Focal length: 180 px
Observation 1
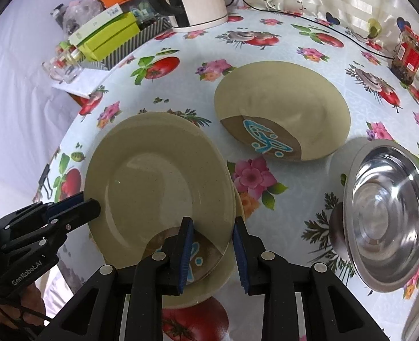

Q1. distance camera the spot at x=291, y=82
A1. Around 17.8 centimeters.

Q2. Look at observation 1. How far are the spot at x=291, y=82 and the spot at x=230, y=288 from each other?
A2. Around 22.7 centimeters.

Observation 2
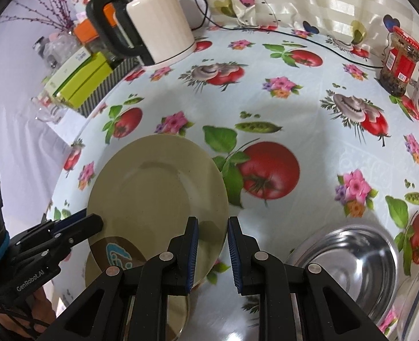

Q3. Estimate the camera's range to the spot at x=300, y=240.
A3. Around 14.0 centimeters.

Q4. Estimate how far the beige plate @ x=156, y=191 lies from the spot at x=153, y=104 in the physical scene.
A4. Around 18.8 centimeters.

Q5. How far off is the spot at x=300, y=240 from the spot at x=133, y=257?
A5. Around 15.5 centimeters.

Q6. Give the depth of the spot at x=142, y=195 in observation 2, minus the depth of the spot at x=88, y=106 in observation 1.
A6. -12.5 centimeters.

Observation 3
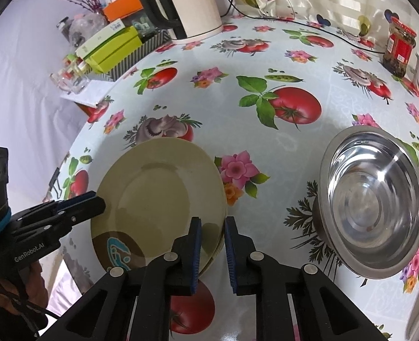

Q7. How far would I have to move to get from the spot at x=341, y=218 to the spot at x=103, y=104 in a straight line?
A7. Around 45.8 centimeters.

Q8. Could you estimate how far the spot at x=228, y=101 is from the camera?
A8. Around 21.7 centimeters.

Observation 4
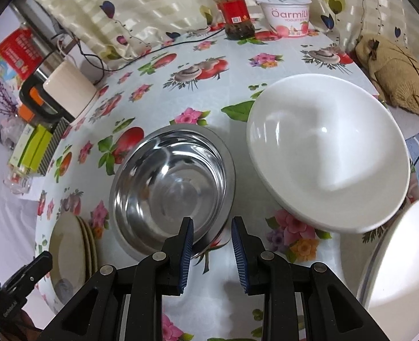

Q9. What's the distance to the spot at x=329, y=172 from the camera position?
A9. Around 12.8 centimeters.

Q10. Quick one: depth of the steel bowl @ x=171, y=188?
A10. Around 17.3 centimeters.

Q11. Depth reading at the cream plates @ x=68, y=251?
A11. Around 18.0 centimeters.

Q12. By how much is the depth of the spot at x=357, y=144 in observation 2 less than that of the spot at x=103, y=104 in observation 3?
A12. 17.1 centimeters.

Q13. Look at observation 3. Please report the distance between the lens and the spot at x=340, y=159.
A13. Around 12.9 centimeters.

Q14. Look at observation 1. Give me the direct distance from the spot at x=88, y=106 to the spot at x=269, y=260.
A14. Around 38.6 centimeters.

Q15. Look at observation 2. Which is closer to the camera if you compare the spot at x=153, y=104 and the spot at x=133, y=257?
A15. The spot at x=133, y=257.

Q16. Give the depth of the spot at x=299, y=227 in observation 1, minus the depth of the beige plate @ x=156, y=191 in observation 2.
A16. -2.6 centimeters.

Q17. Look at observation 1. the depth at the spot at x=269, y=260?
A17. Around 7.1 centimeters.

